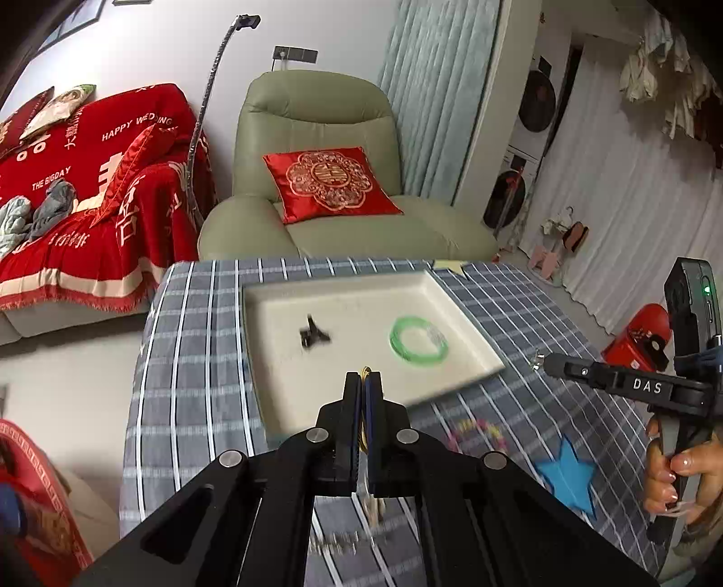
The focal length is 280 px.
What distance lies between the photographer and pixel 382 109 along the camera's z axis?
1.114 metres

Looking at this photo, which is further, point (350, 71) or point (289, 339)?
point (350, 71)

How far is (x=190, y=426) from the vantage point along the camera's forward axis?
0.212m

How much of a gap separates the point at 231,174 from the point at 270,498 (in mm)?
1639

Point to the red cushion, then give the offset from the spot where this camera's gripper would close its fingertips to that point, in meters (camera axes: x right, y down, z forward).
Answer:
[330,183], offset (-0.115, -0.458, 0.740)

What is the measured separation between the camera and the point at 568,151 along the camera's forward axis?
5.329 feet

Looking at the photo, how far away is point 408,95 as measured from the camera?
1132 millimetres

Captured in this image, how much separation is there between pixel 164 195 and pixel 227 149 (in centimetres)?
84.7

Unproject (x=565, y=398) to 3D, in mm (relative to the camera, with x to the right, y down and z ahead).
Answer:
(299, 135, 322)

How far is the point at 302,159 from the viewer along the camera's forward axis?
89.2cm

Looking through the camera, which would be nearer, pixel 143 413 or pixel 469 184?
pixel 143 413

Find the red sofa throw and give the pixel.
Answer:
(91, 181)

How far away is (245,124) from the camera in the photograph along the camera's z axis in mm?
895

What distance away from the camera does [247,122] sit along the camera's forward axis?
89.1 centimetres

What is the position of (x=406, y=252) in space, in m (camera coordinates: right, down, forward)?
(0.117, -0.159, 0.774)

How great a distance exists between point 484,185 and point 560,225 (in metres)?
1.041

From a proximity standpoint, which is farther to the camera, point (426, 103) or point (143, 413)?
point (426, 103)

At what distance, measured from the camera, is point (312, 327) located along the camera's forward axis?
30.8cm

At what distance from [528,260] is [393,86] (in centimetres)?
184.3
